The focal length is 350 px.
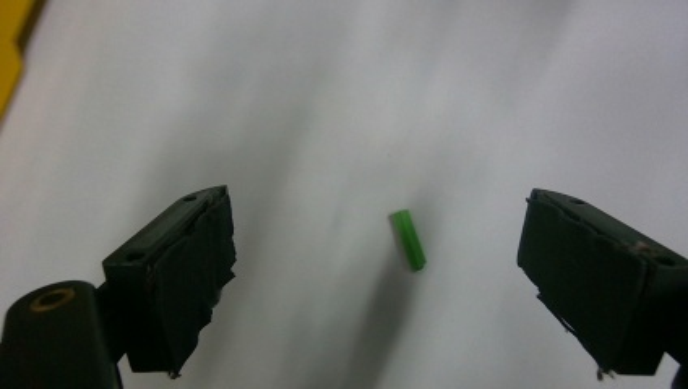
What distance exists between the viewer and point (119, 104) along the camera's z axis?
15.6 cm

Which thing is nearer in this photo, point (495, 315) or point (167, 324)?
point (167, 324)

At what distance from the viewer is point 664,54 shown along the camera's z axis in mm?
152

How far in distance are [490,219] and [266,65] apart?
0.118m

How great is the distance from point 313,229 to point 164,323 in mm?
87

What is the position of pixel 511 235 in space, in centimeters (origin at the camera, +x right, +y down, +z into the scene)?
(7.1, 1.7, 14.6)

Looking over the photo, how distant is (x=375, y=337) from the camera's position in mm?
144

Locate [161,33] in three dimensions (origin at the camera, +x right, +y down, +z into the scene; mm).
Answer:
(-82, -73, 158)

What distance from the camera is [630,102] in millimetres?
150

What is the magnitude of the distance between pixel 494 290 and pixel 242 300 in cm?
10.5

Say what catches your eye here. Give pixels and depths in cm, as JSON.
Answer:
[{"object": "small green peg", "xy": [406, 239], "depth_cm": 14.5}]

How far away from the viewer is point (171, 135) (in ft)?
0.504

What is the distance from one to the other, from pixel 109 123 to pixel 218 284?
114 mm

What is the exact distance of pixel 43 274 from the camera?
15.0cm

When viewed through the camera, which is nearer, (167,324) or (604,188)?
(167,324)

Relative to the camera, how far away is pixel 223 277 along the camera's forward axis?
0.089 metres

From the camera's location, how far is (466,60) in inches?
6.05

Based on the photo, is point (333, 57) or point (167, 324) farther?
point (333, 57)
